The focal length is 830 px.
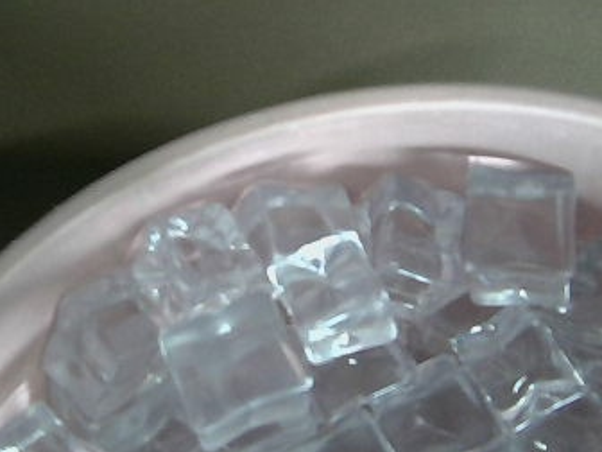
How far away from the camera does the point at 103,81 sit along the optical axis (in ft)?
0.71

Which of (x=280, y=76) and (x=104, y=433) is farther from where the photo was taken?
(x=280, y=76)

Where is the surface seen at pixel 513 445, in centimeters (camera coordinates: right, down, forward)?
(4.3, 4.4, 17.3)

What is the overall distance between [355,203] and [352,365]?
3.3 cm

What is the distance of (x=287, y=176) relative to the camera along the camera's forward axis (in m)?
0.17

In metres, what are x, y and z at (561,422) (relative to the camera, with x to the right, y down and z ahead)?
(0.052, 0.040, 0.174)

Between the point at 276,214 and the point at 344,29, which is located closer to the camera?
the point at 276,214

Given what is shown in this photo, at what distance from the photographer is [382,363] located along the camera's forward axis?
0.17m

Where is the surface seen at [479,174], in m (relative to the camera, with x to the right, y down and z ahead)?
(0.035, -0.010, 0.168)

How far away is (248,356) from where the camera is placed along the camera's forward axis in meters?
0.16

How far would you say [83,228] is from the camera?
13.6cm

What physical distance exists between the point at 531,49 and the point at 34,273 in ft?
0.47

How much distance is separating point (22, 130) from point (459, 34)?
0.12 meters

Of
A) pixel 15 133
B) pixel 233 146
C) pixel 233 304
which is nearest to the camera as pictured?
pixel 233 146

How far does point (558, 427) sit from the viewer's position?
0.17 metres

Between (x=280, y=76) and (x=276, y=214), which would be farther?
(x=280, y=76)

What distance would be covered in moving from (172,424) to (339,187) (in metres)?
0.06

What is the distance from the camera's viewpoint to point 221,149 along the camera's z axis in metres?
0.13

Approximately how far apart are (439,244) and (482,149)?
0.069 feet

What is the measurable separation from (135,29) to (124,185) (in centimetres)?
10.5

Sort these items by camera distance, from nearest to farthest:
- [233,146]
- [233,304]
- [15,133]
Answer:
[233,146]
[233,304]
[15,133]

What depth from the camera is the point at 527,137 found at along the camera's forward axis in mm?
147

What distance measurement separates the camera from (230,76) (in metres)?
0.22
